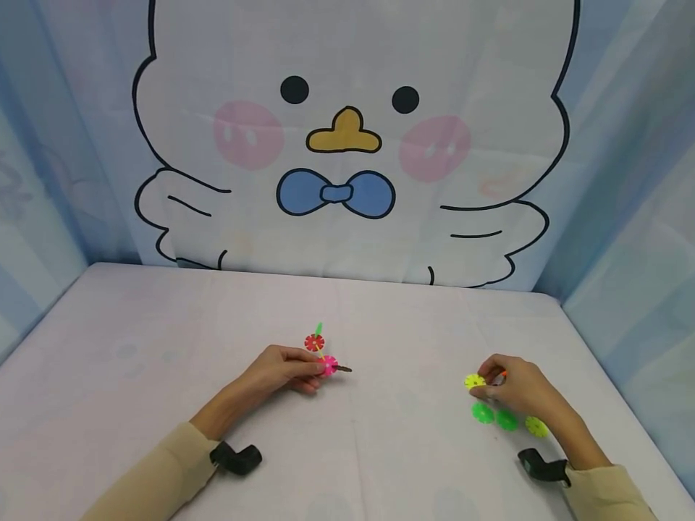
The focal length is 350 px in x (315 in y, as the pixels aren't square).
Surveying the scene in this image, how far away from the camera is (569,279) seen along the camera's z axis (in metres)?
0.75

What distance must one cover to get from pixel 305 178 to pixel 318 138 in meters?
0.08

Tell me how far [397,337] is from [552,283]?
0.39 m

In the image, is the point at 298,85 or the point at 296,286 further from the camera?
the point at 296,286

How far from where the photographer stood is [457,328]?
0.68m

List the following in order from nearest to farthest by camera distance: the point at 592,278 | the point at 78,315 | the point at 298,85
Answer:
the point at 298,85 → the point at 78,315 → the point at 592,278

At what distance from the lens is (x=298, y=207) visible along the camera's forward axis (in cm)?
65.5

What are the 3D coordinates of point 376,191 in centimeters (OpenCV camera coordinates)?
(5.3, -13.9, 64.5)

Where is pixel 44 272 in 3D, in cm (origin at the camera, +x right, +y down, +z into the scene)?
(-51.3, 2.3, 56.1)

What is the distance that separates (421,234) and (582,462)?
44.3 centimetres

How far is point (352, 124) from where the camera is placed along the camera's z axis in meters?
0.57

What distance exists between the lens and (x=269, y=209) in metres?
0.66

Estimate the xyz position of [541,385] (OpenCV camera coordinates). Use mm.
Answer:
(266, 190, 501)

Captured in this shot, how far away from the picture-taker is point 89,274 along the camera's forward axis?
653 mm

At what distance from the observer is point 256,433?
0.47 metres

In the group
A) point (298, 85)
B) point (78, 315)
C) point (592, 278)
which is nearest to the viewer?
point (298, 85)

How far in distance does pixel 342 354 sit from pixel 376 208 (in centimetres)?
30.0

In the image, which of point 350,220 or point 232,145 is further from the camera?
point 350,220

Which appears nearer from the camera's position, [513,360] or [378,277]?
[513,360]

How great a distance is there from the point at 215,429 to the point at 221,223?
1.350ft

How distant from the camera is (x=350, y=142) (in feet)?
1.93

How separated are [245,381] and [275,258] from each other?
33.8 centimetres

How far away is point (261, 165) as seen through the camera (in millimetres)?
587
